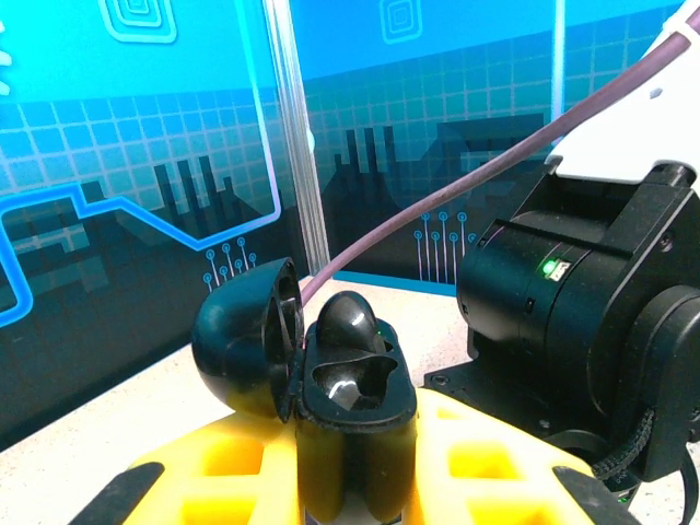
- the open charging case at (356, 383) observed depth: 78 millimetres
- the spot at pixel (549, 323) camera distance: 134 millimetres
- the spot at pixel (38, 33) z distance from camera: 543 millimetres
- the spot at pixel (82, 353) distance from lens: 615 millimetres
- further back: the spot at pixel (392, 395) or the spot at pixel (203, 46): the spot at pixel (203, 46)
- the spot at pixel (658, 322) distance from lens: 117 millimetres
